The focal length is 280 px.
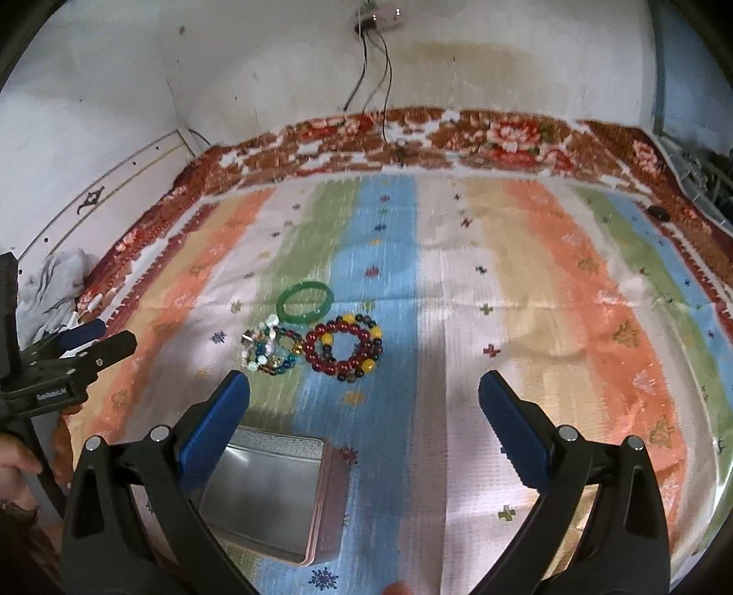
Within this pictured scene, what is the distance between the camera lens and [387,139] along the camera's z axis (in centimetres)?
77.8

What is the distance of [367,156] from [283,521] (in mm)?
804

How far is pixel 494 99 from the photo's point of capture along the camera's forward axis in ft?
2.451

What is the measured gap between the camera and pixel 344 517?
0.566ft

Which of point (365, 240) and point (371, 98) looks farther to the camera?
point (371, 98)

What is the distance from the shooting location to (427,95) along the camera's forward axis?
80.1 centimetres

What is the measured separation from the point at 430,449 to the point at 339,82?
3.655ft

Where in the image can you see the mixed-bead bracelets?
(268, 349)

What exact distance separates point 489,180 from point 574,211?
20.4cm

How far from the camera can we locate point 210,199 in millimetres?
717

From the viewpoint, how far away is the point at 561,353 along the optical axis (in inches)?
9.76

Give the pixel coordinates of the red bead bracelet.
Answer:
[345, 349]

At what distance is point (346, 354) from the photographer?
295 millimetres

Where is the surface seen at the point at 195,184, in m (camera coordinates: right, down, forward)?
(-0.629, -0.413, 0.838)

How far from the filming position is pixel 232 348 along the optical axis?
0.318m

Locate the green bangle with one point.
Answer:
(305,302)

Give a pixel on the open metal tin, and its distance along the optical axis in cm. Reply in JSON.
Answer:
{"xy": [270, 495], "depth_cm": 18.9}

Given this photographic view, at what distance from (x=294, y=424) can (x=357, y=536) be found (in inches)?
4.85

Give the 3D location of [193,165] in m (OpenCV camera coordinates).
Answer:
(-0.724, -0.550, 0.923)

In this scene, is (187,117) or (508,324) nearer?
(508,324)

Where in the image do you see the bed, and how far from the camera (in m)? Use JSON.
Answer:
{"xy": [573, 284], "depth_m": 0.306}

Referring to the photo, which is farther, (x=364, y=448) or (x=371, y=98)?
(x=371, y=98)
